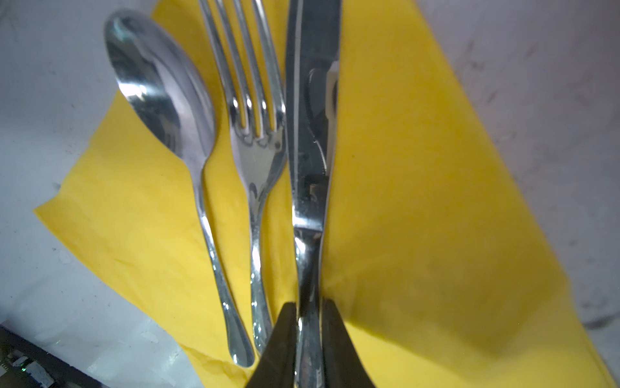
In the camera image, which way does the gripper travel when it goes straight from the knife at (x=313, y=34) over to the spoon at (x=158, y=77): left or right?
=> left
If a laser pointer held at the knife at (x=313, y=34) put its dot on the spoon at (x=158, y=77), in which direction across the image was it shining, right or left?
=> left
